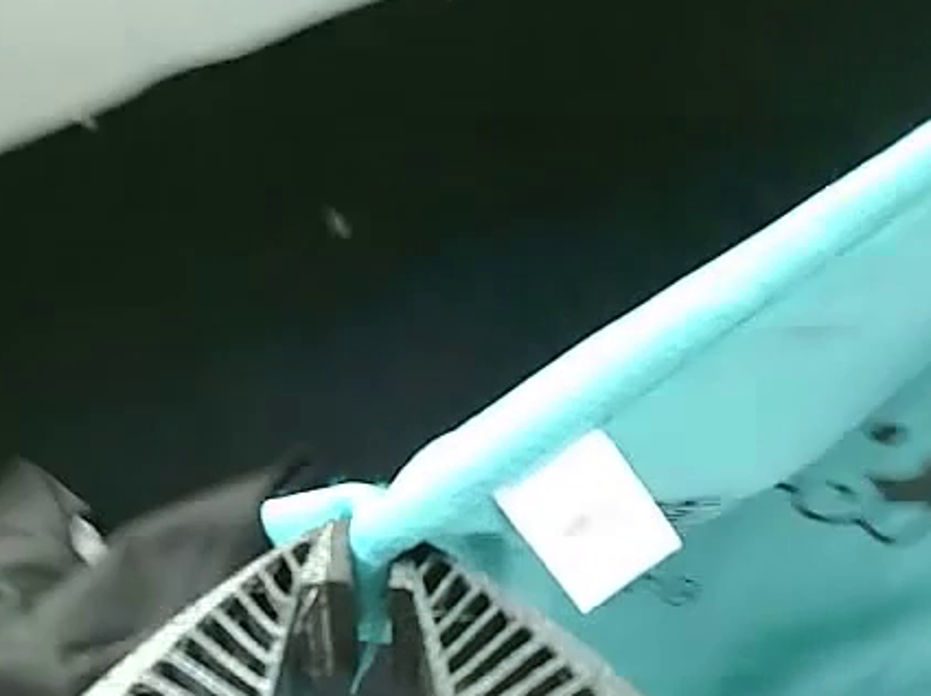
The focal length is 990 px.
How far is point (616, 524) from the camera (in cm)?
12.9
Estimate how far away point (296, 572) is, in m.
0.124
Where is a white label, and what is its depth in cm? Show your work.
Position in the image: (583, 519)
Opposite edges: (548, 464), (632, 582)
Size in the image = √((632 - 548)² + (582 - 464)²) = 145 px
Actual size ≈ 1.9 cm
Distance = focal length × actual size / size in the image = 990 × 1.9 / 145 = 13.0 cm
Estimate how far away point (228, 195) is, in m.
0.515
